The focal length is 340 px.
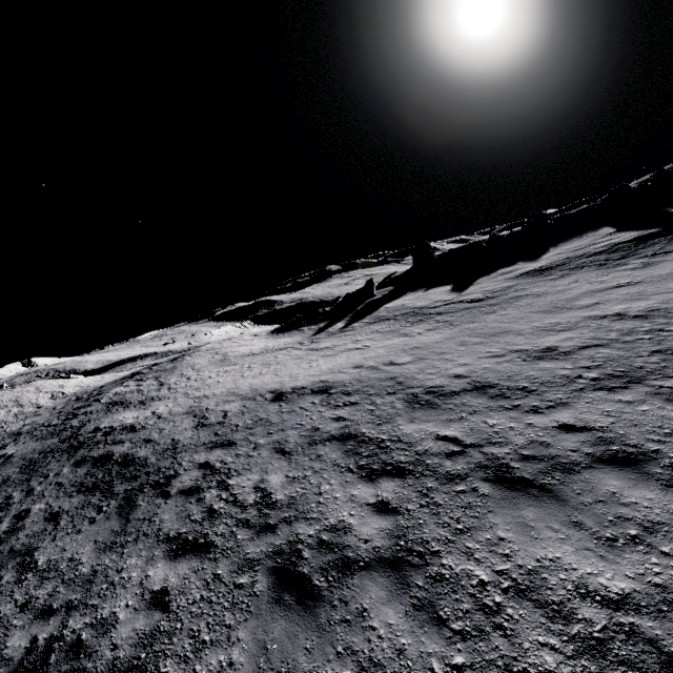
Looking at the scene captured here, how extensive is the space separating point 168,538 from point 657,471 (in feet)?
29.6

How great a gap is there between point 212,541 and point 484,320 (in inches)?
604

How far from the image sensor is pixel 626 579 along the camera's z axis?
13.1ft

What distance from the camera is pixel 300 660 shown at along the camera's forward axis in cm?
427

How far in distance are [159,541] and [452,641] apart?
606 centimetres

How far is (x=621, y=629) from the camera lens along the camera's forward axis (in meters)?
3.59

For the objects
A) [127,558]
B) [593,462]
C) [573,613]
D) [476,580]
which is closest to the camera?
[573,613]

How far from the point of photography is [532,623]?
391 cm

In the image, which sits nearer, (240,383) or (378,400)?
(378,400)

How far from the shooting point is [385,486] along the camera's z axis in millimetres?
6820

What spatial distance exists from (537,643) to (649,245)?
2526 centimetres

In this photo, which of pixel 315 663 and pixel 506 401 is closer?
pixel 315 663

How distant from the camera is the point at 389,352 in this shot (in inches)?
635

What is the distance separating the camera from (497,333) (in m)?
14.4

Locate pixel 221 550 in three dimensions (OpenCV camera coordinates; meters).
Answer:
(-2.20, 4.09, 6.43)

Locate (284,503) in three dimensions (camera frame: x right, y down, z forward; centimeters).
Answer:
(-111, 356, 720)

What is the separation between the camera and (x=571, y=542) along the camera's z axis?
4645mm

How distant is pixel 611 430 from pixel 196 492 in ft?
30.3

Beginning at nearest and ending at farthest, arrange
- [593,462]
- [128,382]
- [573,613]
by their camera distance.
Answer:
1. [573,613]
2. [593,462]
3. [128,382]

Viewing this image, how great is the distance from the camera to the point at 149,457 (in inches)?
436

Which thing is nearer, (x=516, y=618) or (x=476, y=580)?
(x=516, y=618)

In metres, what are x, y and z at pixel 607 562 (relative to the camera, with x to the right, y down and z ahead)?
(3.43, 2.86, 4.27)

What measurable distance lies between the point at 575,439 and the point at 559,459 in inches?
26.9
